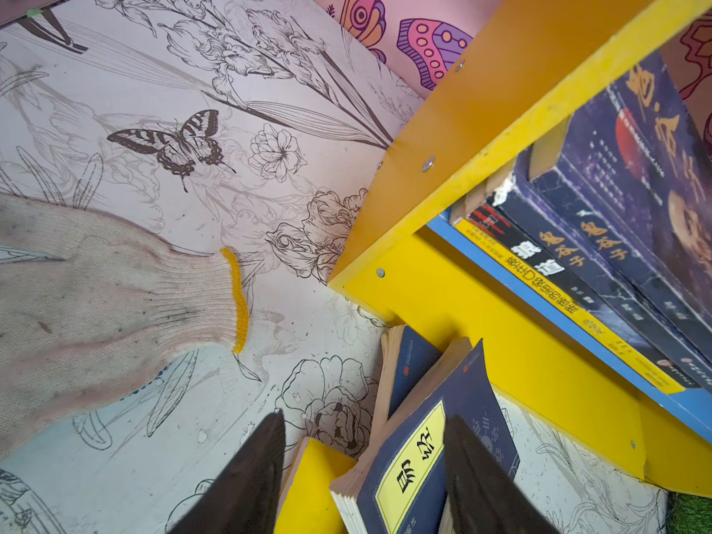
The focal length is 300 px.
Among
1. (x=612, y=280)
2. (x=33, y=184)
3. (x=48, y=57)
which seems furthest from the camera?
(x=48, y=57)

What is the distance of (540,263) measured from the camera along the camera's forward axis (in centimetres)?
16.1

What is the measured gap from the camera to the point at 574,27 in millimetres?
117

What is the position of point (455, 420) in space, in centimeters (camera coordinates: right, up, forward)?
(3.1, -4.4, 9.2)

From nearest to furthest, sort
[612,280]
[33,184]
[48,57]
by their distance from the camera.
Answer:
[612,280]
[33,184]
[48,57]

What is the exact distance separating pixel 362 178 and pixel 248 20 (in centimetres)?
22.2

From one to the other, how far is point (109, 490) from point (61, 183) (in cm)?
19.2

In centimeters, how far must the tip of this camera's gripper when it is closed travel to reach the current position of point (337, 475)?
15.1

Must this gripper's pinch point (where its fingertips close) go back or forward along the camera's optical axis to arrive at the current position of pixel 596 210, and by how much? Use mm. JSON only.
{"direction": "forward", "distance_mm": 32}

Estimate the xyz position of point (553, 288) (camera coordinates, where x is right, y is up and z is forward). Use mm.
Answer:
(116, -12, 172)

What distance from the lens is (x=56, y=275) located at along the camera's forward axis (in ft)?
0.633

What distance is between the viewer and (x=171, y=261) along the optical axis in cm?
22.4

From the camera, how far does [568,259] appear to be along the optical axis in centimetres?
15.1

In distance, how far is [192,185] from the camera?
0.848 feet

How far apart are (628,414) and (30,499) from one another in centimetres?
61.9

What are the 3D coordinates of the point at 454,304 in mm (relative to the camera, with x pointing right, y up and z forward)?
(111, -39, 333)

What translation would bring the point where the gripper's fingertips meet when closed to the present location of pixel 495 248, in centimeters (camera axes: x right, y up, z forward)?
(7.5, 5.8, 7.0)

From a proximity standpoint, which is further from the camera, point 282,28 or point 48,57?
point 282,28

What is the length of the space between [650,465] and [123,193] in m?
0.682

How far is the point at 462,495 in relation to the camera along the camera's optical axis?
0.085 metres

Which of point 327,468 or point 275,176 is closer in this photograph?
point 327,468

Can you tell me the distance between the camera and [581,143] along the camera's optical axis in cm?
13.0

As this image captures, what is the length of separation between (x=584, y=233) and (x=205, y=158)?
0.288m

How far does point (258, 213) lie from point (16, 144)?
163mm

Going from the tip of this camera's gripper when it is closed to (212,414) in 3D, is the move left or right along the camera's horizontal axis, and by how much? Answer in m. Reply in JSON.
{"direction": "left", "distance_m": 0.102}

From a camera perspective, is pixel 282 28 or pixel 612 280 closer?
pixel 612 280

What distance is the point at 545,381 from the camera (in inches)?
14.23
